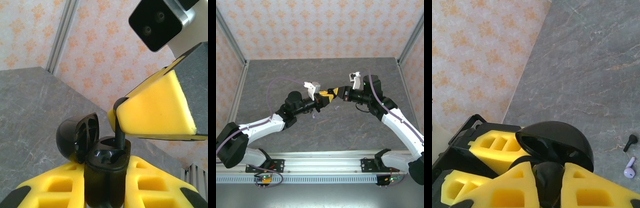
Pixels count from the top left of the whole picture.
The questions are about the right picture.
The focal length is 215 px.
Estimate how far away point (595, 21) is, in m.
0.552
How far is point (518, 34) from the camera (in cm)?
80.6
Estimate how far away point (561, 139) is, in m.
0.101
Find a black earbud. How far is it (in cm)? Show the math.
Location: (550, 180)
Endpoints: (546, 162), (555, 203)
Size in pixels = sqrt((555 - 546)^2 + (203 - 162)^2) = 42 px
Actual size ≈ 1.6 cm
Distance from the camera = focal length * actual size / size in pixels = 215 * 1.6 / 42 = 8.2 cm
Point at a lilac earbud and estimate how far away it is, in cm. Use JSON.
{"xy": [629, 168], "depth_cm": 33.9}
